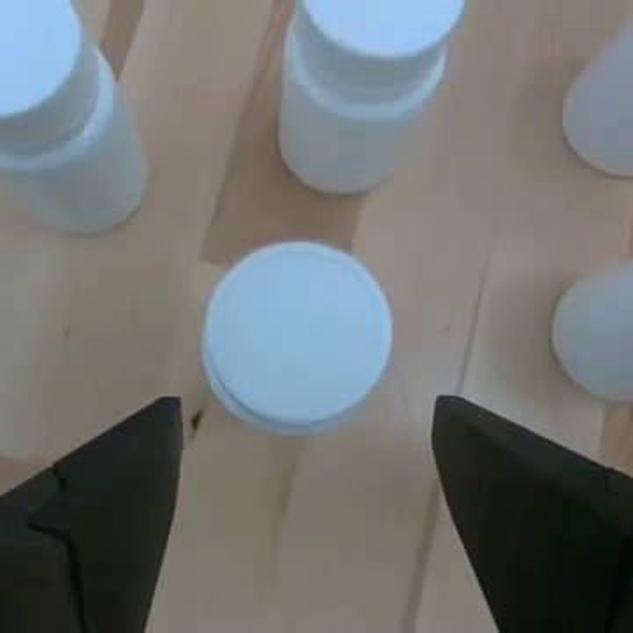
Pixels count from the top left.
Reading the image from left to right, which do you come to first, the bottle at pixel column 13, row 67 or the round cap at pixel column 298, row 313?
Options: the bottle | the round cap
the bottle
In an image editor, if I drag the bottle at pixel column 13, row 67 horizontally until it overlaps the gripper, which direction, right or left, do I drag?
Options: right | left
right
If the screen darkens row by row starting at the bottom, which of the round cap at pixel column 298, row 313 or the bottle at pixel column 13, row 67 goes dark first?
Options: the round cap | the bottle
the round cap
